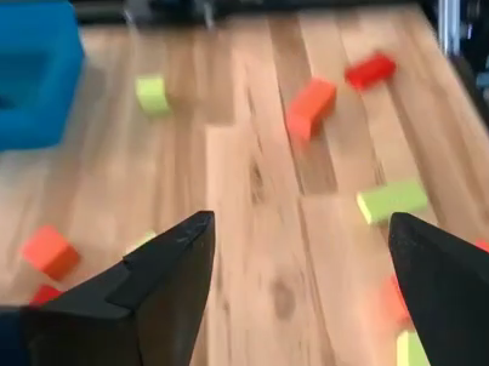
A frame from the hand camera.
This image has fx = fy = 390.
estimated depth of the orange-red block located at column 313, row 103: 425 millimeters
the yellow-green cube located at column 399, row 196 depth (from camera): 375 millimeters
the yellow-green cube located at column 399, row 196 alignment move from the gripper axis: 108 millimeters to the right and 102 millimeters down
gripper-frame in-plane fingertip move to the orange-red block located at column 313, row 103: 31 millimeters to the right and 29 millimeters down
